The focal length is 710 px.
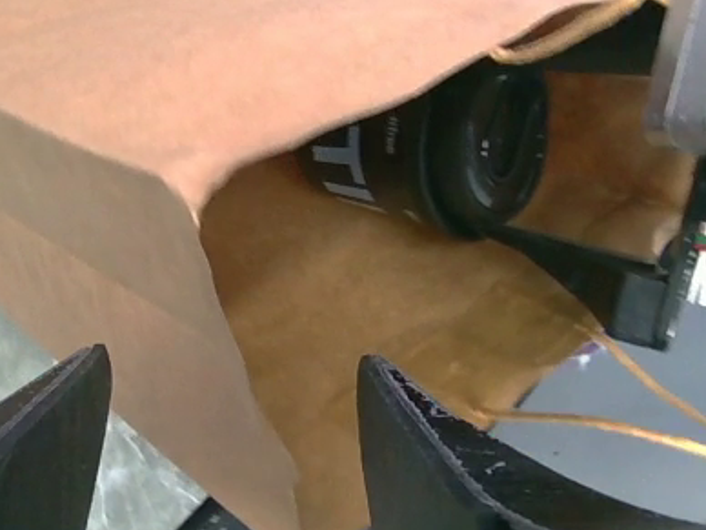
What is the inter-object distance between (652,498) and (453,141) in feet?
1.558

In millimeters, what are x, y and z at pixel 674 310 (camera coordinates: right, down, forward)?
(92, 13, 218)

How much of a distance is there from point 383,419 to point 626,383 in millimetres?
592

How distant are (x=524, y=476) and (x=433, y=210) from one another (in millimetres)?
230

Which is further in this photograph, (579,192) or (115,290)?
(579,192)

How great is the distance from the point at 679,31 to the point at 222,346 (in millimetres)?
123

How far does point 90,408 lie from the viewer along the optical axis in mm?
129

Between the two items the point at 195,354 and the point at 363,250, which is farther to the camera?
the point at 363,250

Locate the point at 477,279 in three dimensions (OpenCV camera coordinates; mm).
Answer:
(54, 7, 325)

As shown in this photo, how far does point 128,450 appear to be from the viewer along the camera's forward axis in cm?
40.8

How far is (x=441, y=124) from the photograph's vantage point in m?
0.297

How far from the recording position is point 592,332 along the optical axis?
11.52 inches

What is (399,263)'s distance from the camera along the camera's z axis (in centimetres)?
33.8

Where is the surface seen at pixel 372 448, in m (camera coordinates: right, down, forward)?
(0.003, 0.034, 0.131)

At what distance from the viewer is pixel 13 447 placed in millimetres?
89

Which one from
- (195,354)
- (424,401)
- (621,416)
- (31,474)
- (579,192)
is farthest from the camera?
(621,416)

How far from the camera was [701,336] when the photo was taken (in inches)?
28.72

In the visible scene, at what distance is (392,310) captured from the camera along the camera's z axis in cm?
31.3

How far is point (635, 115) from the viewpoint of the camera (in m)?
0.319

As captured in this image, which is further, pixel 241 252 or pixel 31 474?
pixel 241 252

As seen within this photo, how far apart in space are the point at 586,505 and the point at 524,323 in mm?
230

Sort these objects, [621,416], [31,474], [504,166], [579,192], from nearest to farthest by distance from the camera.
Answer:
[31,474], [504,166], [579,192], [621,416]

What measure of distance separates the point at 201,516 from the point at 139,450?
56 millimetres
